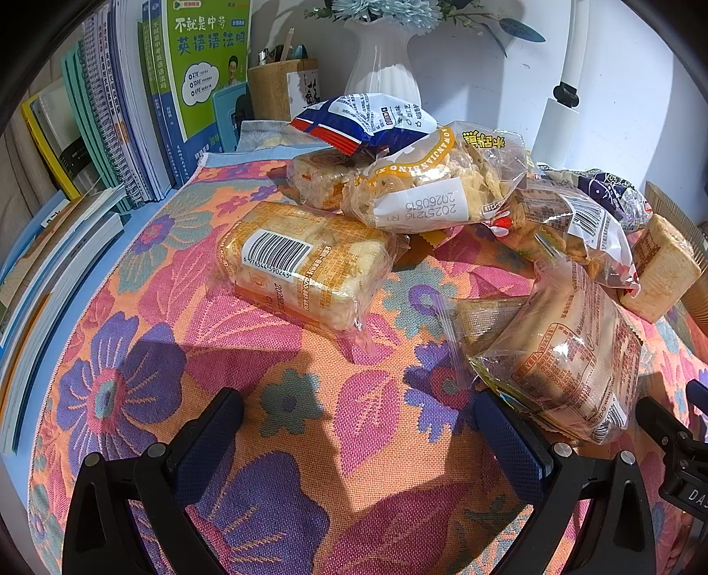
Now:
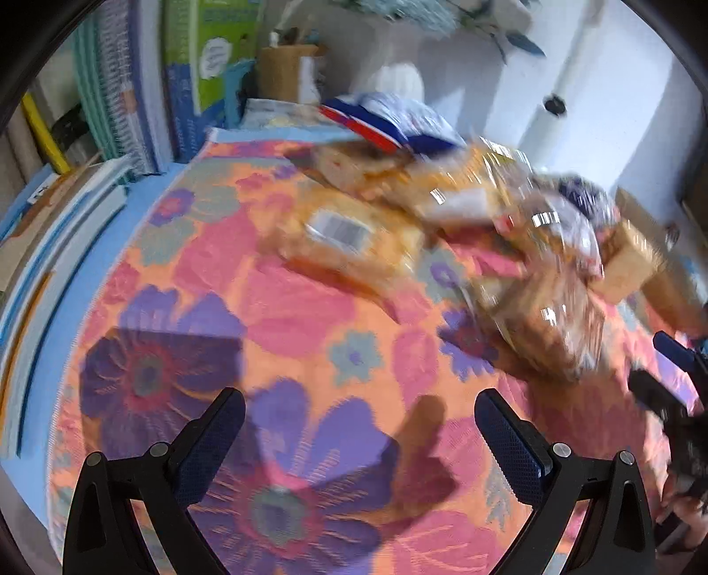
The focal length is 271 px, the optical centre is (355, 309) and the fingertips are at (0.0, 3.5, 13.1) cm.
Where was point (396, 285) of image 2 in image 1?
[343, 314]
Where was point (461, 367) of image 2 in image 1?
[433, 422]
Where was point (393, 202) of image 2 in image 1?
[348, 212]
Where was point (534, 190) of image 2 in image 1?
[544, 186]
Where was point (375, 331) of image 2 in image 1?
[319, 372]
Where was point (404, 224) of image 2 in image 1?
[358, 239]
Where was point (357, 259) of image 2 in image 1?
[291, 285]
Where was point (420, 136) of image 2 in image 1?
[389, 133]
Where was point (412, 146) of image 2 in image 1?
[380, 144]
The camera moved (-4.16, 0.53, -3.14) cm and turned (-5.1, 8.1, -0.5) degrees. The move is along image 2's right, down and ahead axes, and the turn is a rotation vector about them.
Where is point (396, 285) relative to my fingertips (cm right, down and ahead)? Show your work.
Same point in image 1: (343, 314)
Lens distortion: small
Corrected for the turn = (343, 314) rotated by (5.1, -8.1, 0.5) degrees = (304, 289)
Disparity in x = 304 - 396 = -92 px
Pixels from centre = 304 - 355 = -51 px
Depth = (focal length * move right - pixels from centre * move ahead) / disparity = (271 * (-4.16) - (-51) * (-3.14)) / (-92) = (-1127.36 - 160.14) / (-92) = -1287.5 / (-92) = 14.0 cm
Right of the camera = (x - centre x) * depth / focal length = (396 - 355) * 14.0 / 271 = 2.1 cm
Down from the camera = (y - centre y) * depth / focal length = (285 - 309) * 14.0 / 271 = -1.2 cm
Offset = (right, down, depth) - fingertips = (2.1, -1.2, 14.0) - (0.0, 3.5, 13.1) = (2.1, -4.7, 0.9) cm
Between the fingers? no
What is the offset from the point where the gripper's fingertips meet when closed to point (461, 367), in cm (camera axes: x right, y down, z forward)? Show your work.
Same point in image 1: (433, 422)
Lens distortion: small
Corrected for the turn = (433, 422) rotated by (5.1, -8.1, 0.5) degrees = (390, 392)
Disparity in x = 390 - 461 = -71 px
Pixels from centre = 390 - 355 = 35 px
Depth = (focal length * move right - pixels from centre * move ahead) / disparity = (271 * (-4.16) - 35 * (-3.14)) / (-71) = (-1127.36 - (-109.9)) / (-71) = -1017.46 / (-71) = 14.3 cm
Right of the camera ≈ 6.1 cm
Down from the camera ≈ 3.3 cm
Offset = (right, down, depth) - fingertips = (6.1, 3.3, 14.3) - (0.0, 3.5, 13.1) = (6.1, -0.2, 1.2) cm
Between the fingers? no
